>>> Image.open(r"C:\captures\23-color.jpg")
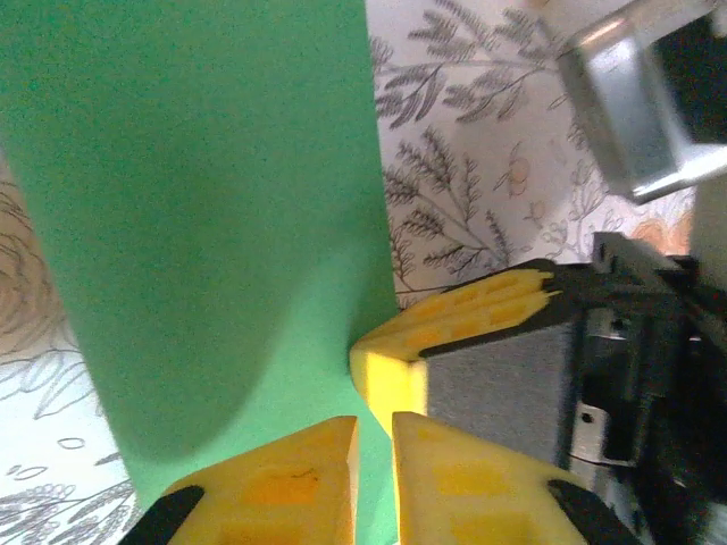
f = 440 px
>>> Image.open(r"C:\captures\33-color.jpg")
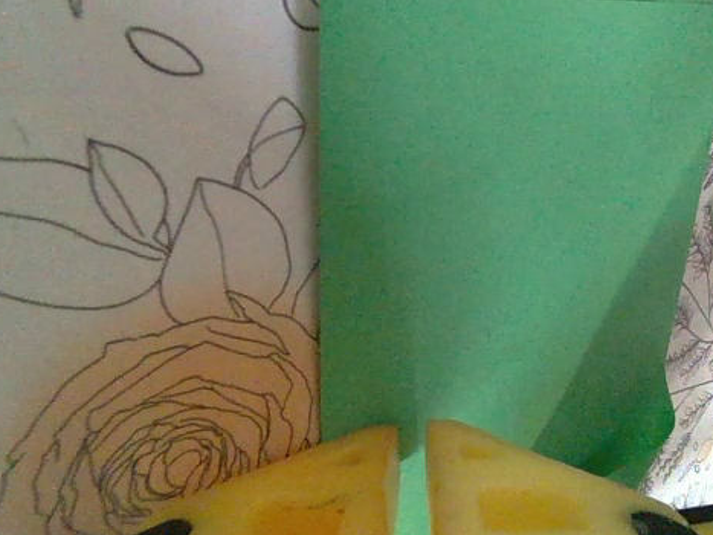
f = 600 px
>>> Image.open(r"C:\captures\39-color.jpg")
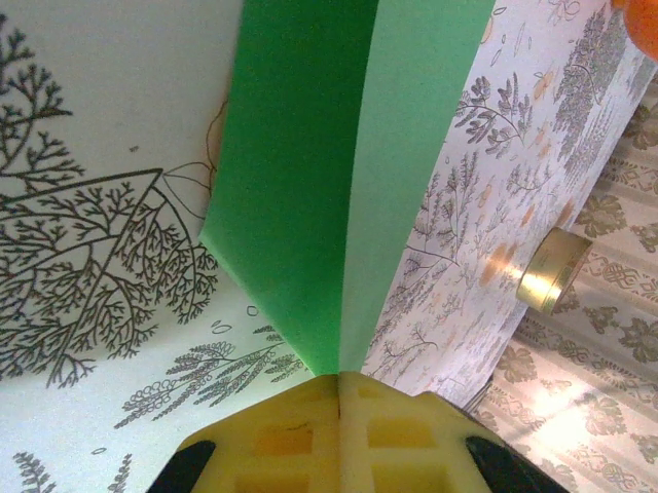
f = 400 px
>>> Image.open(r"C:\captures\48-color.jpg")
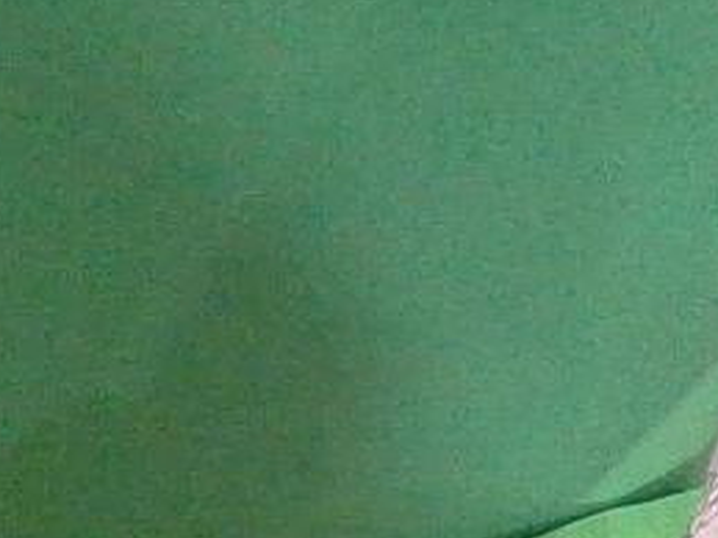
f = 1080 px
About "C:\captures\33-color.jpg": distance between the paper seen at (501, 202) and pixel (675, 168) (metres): 0.050
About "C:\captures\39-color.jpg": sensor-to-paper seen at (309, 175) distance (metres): 0.078
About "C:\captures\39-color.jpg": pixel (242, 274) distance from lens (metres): 0.090
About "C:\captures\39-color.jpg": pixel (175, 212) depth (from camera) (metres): 0.082
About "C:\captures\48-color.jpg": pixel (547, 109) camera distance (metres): 0.081
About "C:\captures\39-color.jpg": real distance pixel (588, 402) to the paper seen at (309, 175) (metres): 0.721
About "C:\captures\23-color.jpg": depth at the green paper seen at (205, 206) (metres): 0.110
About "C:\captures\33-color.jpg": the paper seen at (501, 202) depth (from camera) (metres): 0.088
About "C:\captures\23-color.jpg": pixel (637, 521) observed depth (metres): 0.100
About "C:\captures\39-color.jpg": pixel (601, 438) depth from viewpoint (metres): 0.606
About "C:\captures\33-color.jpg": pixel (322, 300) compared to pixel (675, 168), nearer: pixel (322, 300)
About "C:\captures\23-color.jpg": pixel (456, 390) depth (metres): 0.108
